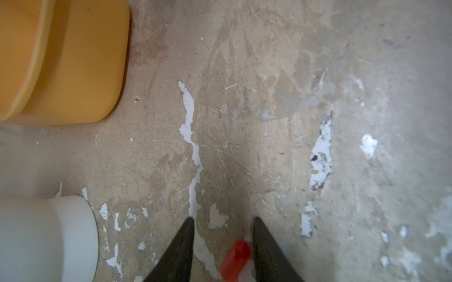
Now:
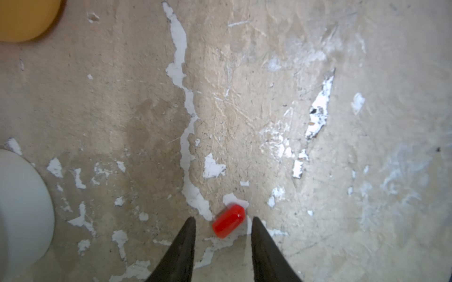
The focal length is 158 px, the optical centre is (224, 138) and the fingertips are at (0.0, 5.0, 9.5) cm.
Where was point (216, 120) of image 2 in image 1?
[218, 170]
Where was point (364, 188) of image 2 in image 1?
[407, 260]
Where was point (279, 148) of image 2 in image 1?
[281, 199]
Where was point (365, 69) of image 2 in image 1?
[369, 108]
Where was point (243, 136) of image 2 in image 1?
[243, 186]
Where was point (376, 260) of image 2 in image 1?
out of view
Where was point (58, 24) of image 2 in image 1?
[117, 106]
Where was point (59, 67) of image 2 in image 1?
[115, 134]
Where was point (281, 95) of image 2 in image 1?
[277, 143]
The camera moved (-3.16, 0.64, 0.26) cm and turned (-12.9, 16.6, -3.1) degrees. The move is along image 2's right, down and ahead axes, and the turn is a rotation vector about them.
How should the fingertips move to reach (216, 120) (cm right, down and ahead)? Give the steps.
Match in image 1: (218, 170)
Lens distortion: small
Corrected for the turn = (218, 170) rotated by (12.9, -16.6, 3.1) degrees = (170, 133)
Shift in x = 170 - 216 = -46 px
Pixels from centre = 170 - 224 = -54 px
Depth = (focal length * move right - pixels from centre * move ahead) / shift = (158 * (-3.16) - (-54) * 0.26) / (-46) = (-499.28 - (-14.04)) / (-46) = -485.24 / (-46) = 10.5 cm
Right of the camera = (x - centre x) * depth / focal length = (216 - 224) * 10.5 / 158 = -0.5 cm
Down from the camera = (y - centre y) * depth / focal length = (120 - 138) * 10.5 / 158 = -1.2 cm
From the fingertips = (right, down, depth) - fingertips = (-0.5, -1.2, 10.5) - (0.0, 5.0, 9.5) = (-0.5, -6.2, 1.0) cm
Between the fingers? no
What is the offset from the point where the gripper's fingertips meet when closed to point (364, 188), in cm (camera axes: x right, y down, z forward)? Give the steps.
Match in image 1: (407, 260)
Lens distortion: small
Corrected for the turn = (407, 260) rotated by (12.9, -16.6, 3.1) degrees = (308, 198)
Shift in x = 308 - 364 = -56 px
Pixels from centre = 308 - 224 = 84 px
Depth = (focal length * move right - pixels from centre * move ahead) / shift = (158 * (-3.16) - 84 * 0.26) / (-56) = (-499.28 - 21.84) / (-56) = -521.12 / (-56) = 9.3 cm
Right of the camera = (x - centre x) * depth / focal length = (364 - 224) * 9.3 / 158 = 8.2 cm
Down from the camera = (y - centre y) * depth / focal length = (188 - 138) * 9.3 / 158 = 2.9 cm
From the fingertips = (right, down, depth) - fingertips = (8.2, 2.9, 9.3) - (0.0, 5.0, 9.5) = (8.2, -2.1, -0.2) cm
Between the fingers? no
